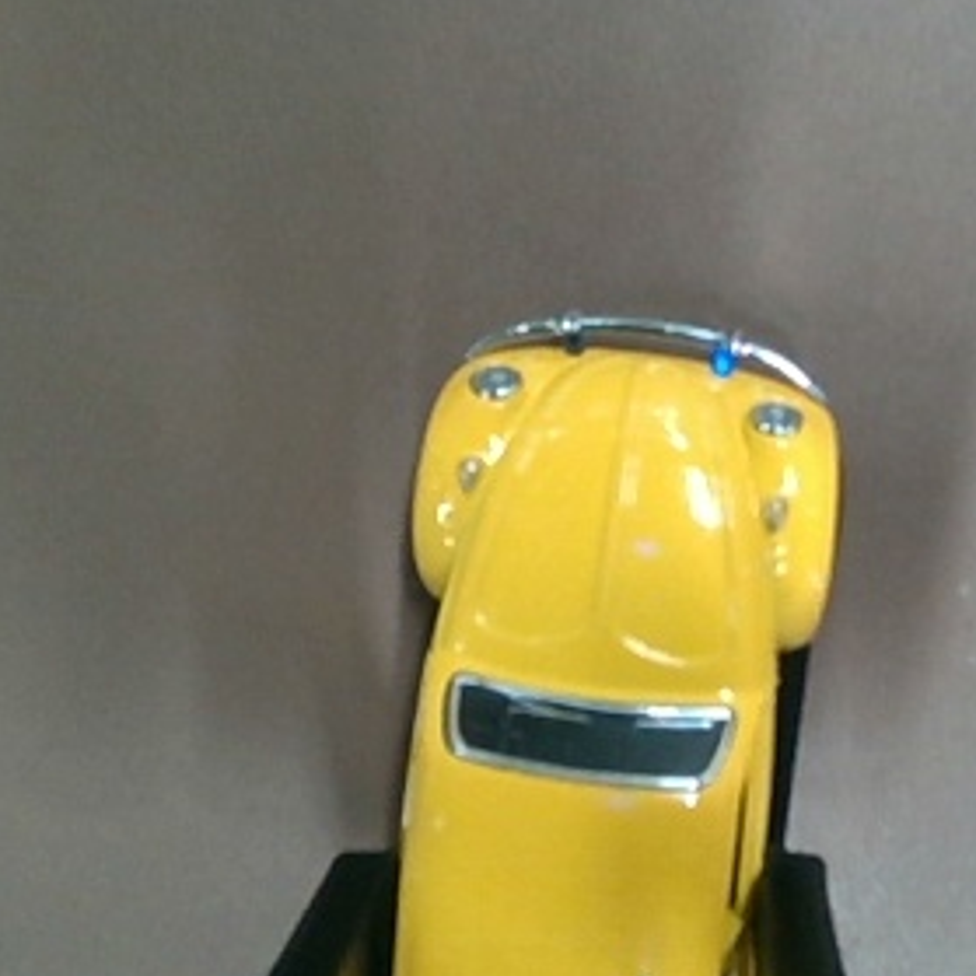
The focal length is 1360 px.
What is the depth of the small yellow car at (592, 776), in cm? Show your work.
True span ≈ 3.7 cm
Edges: (412, 758), (770, 794)
Span in pixels = √((770 - 412)² + (794 - 758)²) = 360 px
Depth = focal length · true span / span in pixels = 1360 · 3.7 / 360 = 14.0 cm
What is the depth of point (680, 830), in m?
0.136
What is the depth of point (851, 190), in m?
0.164
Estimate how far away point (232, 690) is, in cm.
16.9
